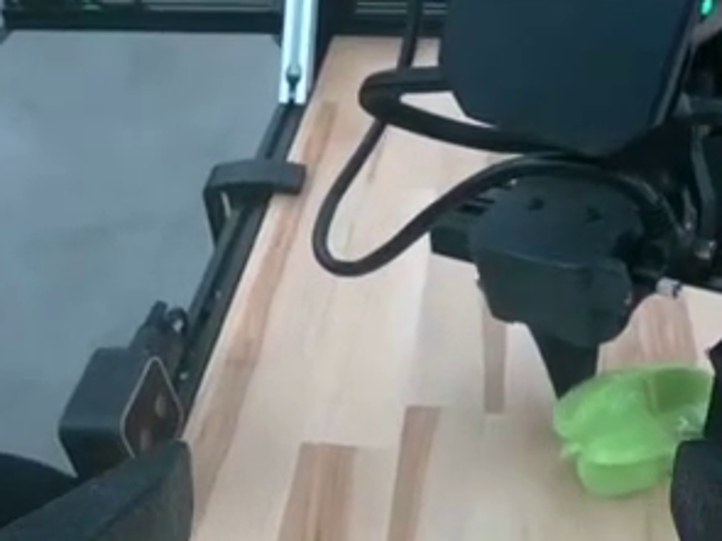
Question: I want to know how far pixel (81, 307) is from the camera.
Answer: 1.629 metres.

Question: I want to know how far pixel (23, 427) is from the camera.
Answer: 1.394 metres.

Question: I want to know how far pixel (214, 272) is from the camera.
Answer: 0.429 metres.

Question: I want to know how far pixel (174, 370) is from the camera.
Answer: 0.371 metres.

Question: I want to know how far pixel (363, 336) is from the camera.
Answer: 0.388 metres.

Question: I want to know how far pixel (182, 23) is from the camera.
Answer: 0.668 metres.

